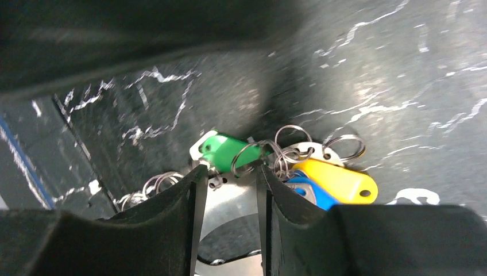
To slide the yellow tag @ <349, 185> until it touches the green-tagged key @ <217, 148>, which way, left or right, must the yellow tag @ <349, 185> be pushed as seen in the image?
Left.
Dragging the yellow tag @ <349, 185> to the left in the image: away from the centre or toward the centre?
Toward the centre.
